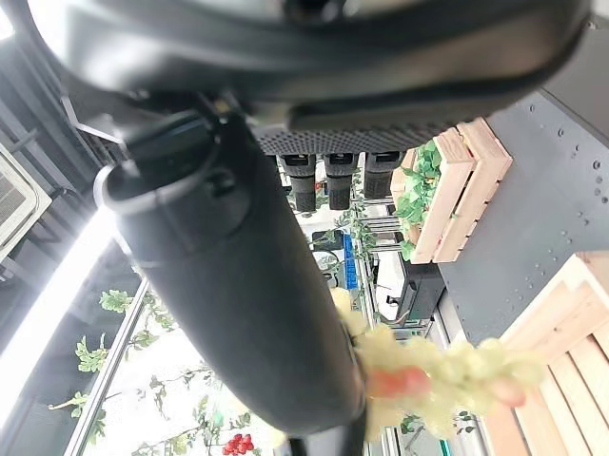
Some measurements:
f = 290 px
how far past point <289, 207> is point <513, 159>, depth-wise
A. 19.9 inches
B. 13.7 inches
A. 19.9 inches
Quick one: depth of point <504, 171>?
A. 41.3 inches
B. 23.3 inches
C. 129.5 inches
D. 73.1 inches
B. 23.3 inches
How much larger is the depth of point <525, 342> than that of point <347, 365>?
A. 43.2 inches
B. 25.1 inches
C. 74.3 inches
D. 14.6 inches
D. 14.6 inches
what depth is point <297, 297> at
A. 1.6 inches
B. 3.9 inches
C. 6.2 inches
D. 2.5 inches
D. 2.5 inches
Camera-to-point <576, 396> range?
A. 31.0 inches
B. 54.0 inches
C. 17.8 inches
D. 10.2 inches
C. 17.8 inches
